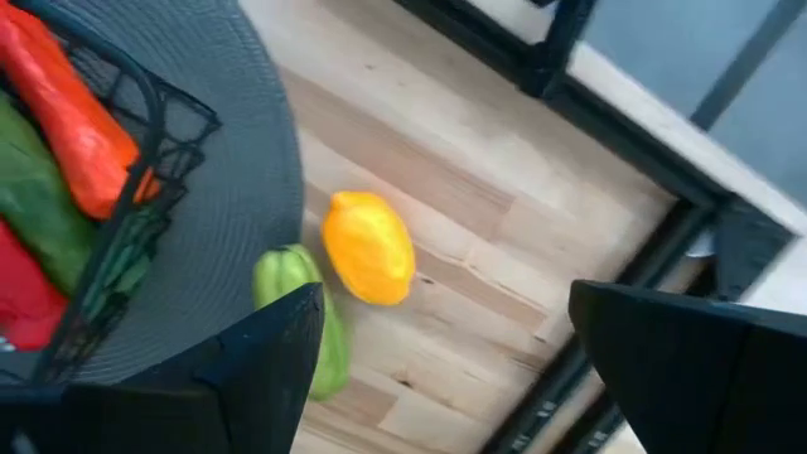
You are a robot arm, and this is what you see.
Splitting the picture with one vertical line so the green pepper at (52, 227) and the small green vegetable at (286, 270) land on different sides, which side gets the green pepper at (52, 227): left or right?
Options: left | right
left
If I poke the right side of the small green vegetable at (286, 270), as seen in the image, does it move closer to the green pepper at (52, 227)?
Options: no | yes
yes
